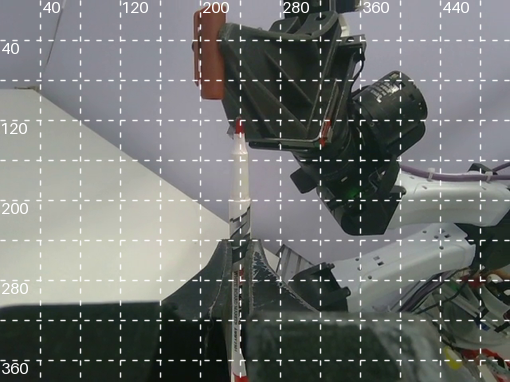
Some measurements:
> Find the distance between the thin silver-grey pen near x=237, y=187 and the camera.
Approximately 13.9 centimeters.
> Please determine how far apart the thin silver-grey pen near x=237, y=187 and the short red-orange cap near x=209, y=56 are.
roughly 6.2 centimeters
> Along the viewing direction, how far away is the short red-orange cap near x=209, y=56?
Around 14.2 centimeters.
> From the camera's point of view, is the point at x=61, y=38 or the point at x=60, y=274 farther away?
The point at x=61, y=38 lies farther out.
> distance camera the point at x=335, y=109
Somewhere near 20.9 centimeters.
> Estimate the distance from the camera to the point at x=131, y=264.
46.5 centimeters.
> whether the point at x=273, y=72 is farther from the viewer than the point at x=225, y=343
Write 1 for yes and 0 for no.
1
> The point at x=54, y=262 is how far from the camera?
39.5 centimeters from the camera.
